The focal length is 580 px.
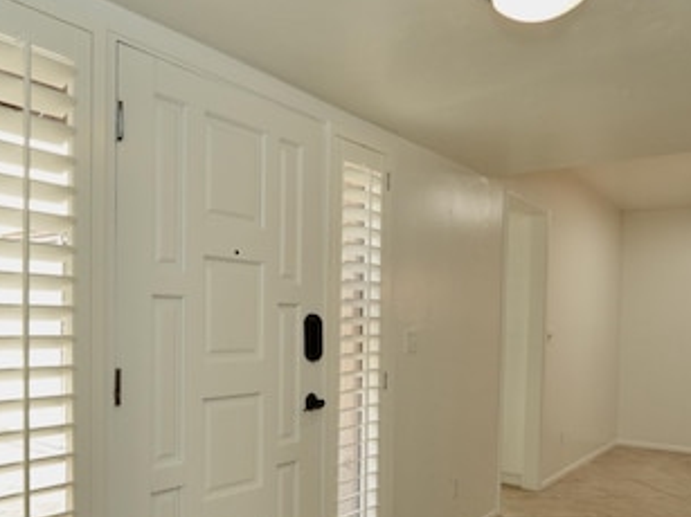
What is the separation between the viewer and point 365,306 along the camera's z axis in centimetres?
277

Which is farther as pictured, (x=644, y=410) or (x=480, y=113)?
(x=644, y=410)

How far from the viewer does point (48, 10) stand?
1.65 metres

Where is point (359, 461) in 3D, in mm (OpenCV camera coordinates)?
(58, 997, 2693)

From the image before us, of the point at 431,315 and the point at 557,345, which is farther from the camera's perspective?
the point at 557,345

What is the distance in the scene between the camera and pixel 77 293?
1.60 metres

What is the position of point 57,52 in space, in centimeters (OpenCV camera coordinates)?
(-80, -55, 165)

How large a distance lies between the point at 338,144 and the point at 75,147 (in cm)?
126

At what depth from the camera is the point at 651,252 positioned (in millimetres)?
6689

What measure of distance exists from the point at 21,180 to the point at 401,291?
1.97 meters

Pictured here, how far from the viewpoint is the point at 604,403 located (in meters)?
6.27

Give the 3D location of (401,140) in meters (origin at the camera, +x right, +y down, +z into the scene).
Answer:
(0.27, -0.58, 3.13)

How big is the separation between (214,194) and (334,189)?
2.29 feet

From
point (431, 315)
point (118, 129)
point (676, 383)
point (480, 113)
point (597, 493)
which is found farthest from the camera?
point (676, 383)

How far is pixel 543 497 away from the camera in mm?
4553

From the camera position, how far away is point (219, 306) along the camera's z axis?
2.03 m

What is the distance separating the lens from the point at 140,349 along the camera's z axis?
177 cm

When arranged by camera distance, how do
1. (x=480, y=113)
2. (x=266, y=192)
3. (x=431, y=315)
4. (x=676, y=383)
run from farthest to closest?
(x=676, y=383)
(x=431, y=315)
(x=480, y=113)
(x=266, y=192)

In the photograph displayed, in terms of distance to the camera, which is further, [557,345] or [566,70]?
[557,345]

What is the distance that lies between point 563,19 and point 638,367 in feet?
18.7

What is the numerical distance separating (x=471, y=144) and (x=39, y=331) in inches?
97.9

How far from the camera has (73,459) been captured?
152cm

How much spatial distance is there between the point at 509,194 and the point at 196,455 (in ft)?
10.2
